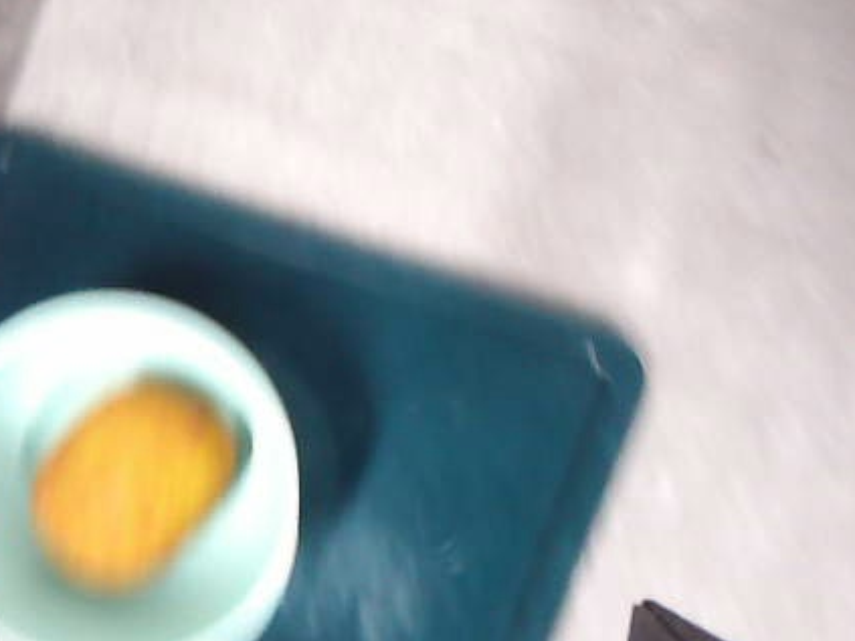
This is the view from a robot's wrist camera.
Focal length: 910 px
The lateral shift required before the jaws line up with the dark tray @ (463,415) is 0.05m to the right.
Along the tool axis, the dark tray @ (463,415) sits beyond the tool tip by 0.19m.
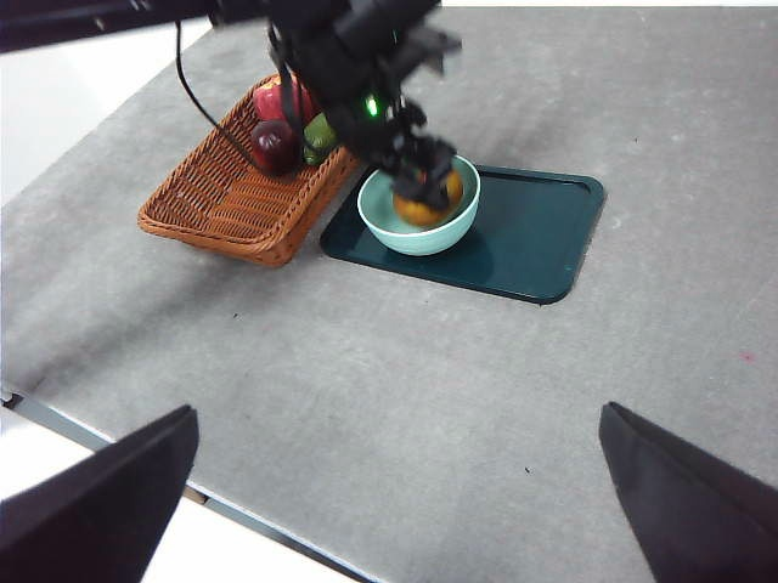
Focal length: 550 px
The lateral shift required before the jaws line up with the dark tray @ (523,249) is 0.12m to the right.
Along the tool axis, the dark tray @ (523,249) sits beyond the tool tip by 0.40m.
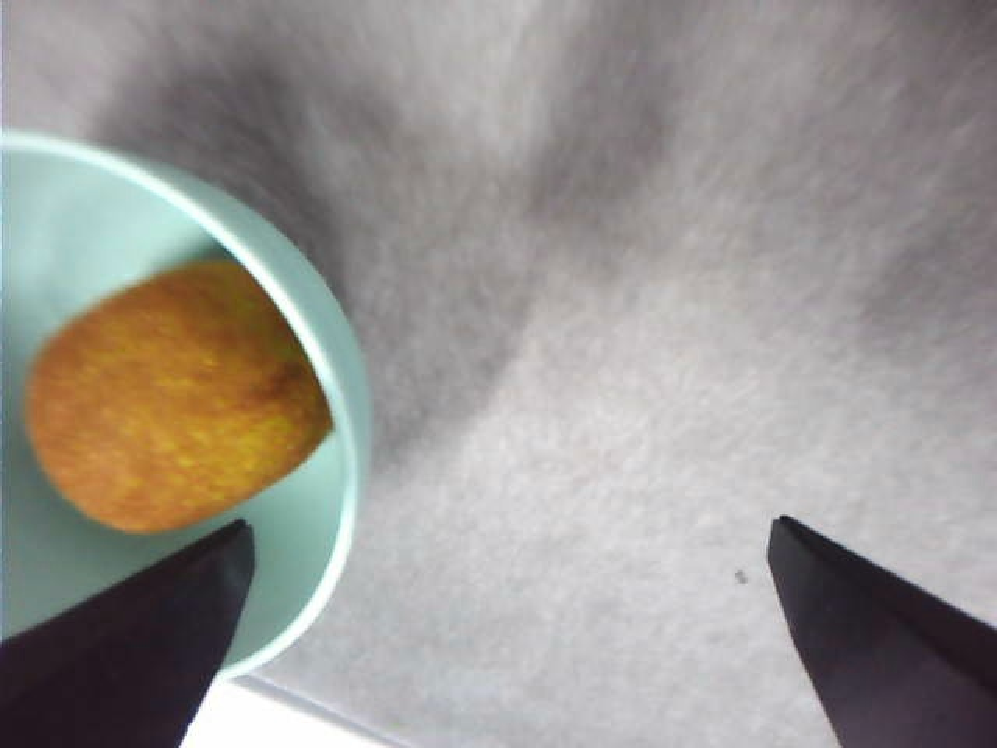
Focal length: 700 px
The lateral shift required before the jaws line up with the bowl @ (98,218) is 0.10m to the left.
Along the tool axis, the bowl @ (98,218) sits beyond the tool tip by 0.06m.
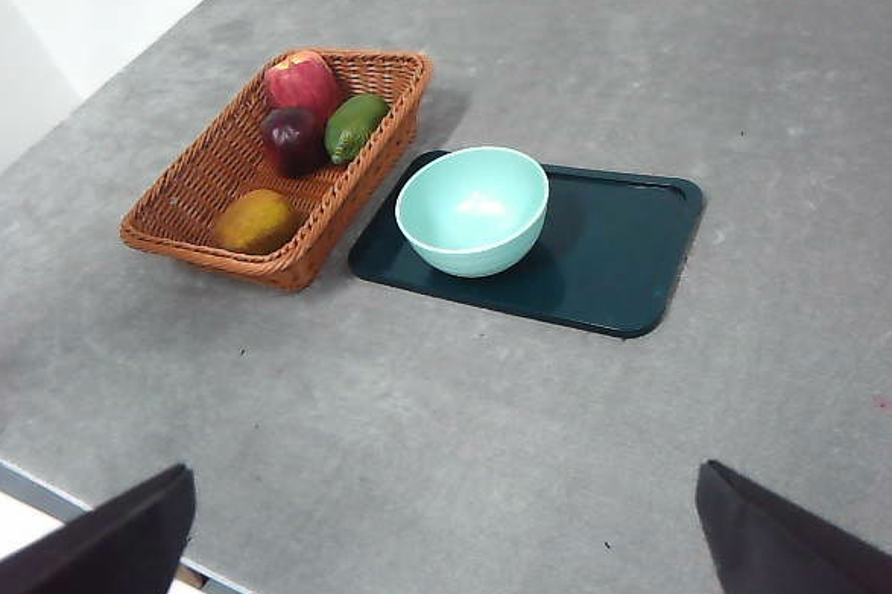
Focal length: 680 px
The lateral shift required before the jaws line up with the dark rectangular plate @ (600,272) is 0.12m to the right.
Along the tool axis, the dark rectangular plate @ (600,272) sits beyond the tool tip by 0.40m.
